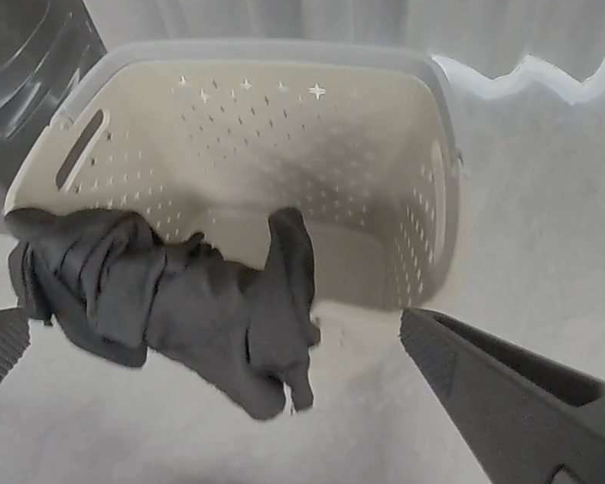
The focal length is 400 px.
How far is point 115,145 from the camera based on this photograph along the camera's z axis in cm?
44.2

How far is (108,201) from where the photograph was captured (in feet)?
1.491

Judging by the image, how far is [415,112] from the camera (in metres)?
0.384

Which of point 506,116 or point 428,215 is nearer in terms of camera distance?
point 428,215

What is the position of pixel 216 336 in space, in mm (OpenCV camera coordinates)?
(-60, 70, 291)

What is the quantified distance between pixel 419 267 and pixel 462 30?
52.9 cm

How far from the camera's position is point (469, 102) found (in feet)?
2.531

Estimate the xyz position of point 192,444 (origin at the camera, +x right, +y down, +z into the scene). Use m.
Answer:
(-0.136, 0.287, 0.537)

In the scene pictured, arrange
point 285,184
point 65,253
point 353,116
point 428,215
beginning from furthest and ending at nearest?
point 285,184
point 353,116
point 428,215
point 65,253

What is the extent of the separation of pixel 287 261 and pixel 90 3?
685mm

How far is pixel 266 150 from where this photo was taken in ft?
1.707

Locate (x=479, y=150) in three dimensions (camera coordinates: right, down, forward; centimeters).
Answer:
(33.3, -15.1, 71.9)

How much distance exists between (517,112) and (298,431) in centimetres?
68.6

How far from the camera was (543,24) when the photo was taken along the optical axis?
64.6 centimetres

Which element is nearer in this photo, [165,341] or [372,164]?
[165,341]

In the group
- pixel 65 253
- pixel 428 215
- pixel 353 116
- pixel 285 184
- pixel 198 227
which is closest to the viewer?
pixel 65 253

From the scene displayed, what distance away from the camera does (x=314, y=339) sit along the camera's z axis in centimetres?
28.2

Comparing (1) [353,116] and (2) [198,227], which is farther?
(2) [198,227]

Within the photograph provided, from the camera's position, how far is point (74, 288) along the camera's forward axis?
28.8 cm

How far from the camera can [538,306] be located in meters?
0.591

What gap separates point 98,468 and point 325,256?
1.513 ft

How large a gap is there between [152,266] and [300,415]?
361 millimetres

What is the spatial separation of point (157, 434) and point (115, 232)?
369 millimetres
